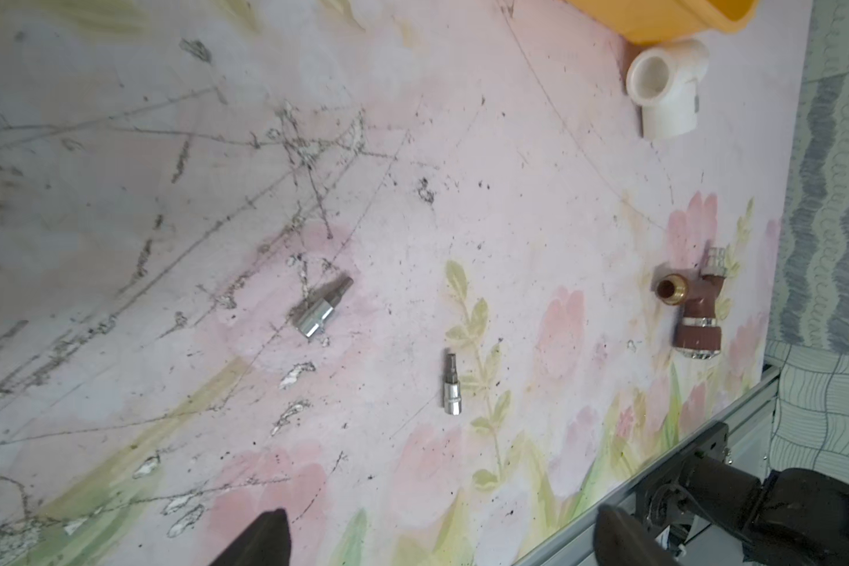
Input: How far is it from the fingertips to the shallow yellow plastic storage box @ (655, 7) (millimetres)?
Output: 279 millimetres
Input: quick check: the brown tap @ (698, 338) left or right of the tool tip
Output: Right
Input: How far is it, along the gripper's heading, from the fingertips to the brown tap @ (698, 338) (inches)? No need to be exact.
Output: 10 inches
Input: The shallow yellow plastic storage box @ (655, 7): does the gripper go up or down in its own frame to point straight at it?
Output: Up
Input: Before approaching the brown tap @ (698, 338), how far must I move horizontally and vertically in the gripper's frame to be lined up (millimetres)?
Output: Right 247 millimetres / down 103 millimetres
